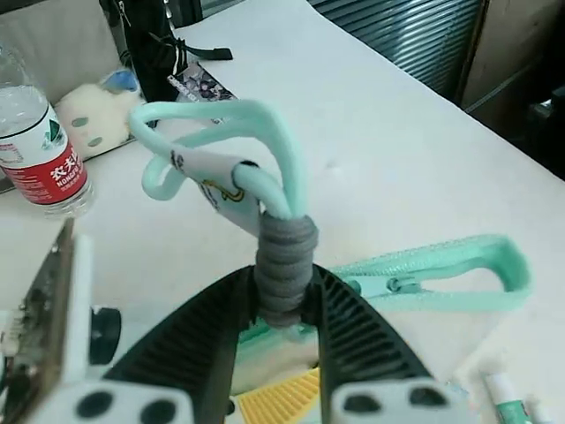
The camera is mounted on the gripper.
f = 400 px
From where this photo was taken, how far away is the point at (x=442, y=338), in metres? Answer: 0.357
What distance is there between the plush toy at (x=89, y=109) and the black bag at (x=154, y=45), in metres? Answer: 0.103
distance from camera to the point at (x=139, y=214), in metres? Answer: 0.412
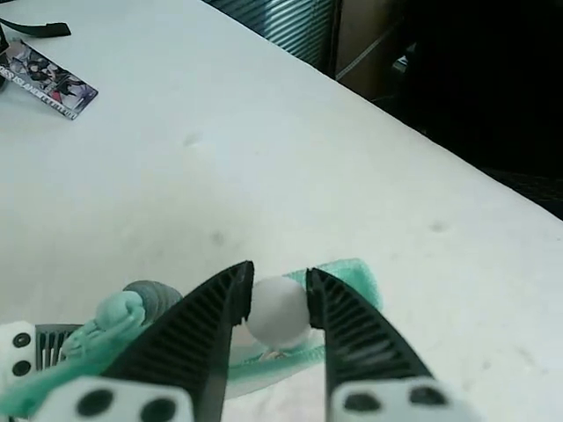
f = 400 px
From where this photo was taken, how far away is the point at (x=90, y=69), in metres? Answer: 0.447
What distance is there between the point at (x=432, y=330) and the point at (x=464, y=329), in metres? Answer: 0.030
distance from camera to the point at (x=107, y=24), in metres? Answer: 0.486
